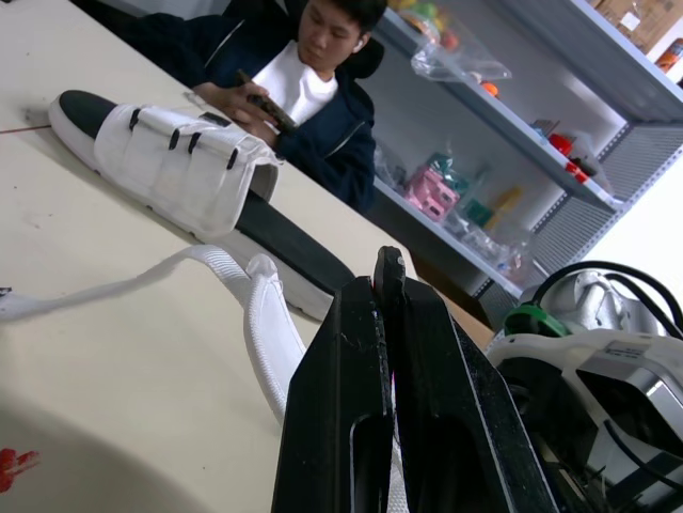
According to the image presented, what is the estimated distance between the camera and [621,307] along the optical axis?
26.8 cm

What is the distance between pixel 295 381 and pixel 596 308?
0.256 meters

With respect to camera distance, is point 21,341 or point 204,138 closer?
point 21,341

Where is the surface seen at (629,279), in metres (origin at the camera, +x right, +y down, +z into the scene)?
(0.196, 0.015, 0.283)

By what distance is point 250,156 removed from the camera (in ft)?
0.981

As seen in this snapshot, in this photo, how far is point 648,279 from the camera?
276 millimetres

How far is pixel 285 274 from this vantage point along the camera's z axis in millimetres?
311

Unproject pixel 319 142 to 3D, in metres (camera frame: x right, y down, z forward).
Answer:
(-0.054, -0.271, 1.000)

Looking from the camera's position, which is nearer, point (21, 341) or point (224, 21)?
point (21, 341)

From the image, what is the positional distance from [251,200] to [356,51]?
844 millimetres

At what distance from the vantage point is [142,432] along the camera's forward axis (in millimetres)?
163

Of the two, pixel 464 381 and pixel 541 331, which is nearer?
pixel 464 381

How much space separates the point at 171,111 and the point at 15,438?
23.3 cm

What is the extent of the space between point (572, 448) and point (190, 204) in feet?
0.867

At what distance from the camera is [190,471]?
0.162m

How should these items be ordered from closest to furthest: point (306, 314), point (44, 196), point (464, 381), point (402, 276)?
point (464, 381)
point (402, 276)
point (44, 196)
point (306, 314)

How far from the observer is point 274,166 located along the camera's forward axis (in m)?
0.349

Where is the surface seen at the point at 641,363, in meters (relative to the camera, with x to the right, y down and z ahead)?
(0.122, 0.044, 0.169)

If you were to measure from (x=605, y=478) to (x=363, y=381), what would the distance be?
0.187m

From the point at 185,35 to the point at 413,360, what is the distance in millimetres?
1058

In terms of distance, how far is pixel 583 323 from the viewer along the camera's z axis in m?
0.254

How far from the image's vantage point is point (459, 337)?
0.074m

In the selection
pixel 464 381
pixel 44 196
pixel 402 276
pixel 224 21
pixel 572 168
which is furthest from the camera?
pixel 572 168
